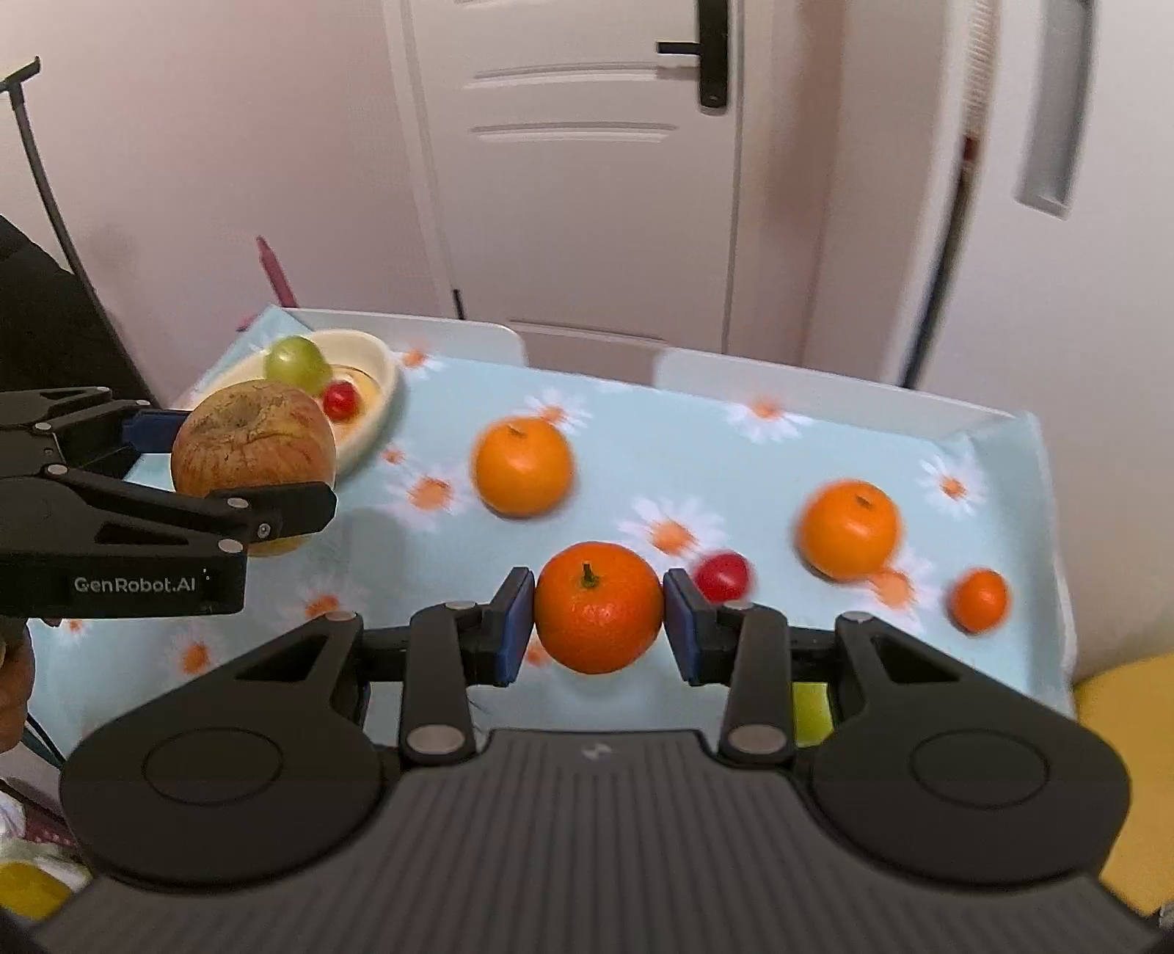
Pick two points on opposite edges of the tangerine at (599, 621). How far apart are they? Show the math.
Physical size ≈ 3.4 cm
Edges: (599, 541), (599, 674)
Size in the image = 674 - 541 = 133 px
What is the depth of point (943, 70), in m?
0.232
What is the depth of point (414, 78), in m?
1.051
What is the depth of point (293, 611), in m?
0.277
